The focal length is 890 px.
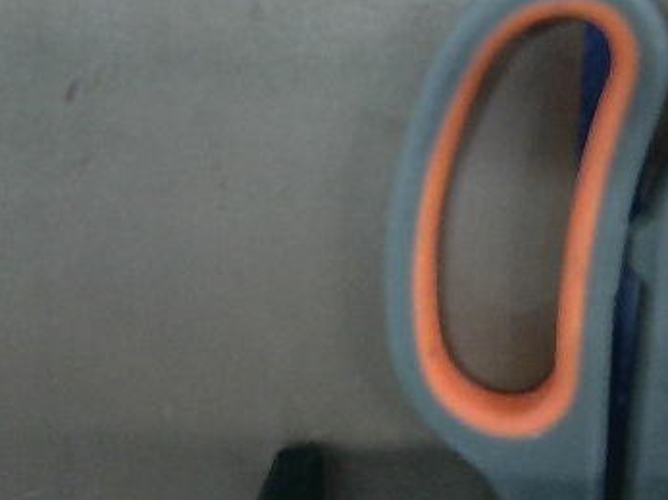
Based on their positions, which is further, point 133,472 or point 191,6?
point 133,472

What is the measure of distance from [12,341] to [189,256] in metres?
0.034

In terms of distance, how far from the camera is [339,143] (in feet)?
0.449

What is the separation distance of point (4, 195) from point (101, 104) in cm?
2.2

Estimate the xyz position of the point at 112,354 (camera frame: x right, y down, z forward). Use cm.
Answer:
(-3.6, 1.7, 15.4)

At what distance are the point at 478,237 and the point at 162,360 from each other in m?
0.056

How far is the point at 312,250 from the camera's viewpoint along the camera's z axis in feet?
0.468

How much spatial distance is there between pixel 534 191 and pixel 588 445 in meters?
0.040

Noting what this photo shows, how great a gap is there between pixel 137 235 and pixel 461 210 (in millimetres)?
52

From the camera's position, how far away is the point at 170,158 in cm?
14.3

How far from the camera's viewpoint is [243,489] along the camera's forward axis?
15.6cm

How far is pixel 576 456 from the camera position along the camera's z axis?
0.137m

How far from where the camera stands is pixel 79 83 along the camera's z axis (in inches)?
5.61

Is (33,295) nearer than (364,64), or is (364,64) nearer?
(364,64)

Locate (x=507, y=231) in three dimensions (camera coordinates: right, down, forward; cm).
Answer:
(2.7, -0.3, 13.6)

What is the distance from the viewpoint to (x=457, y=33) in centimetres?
12.8

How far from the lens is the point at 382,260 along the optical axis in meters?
0.141

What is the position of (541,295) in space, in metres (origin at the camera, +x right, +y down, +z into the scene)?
(0.032, 0.007, 0.137)

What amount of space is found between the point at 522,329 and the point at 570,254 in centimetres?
1.5

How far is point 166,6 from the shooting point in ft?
0.448
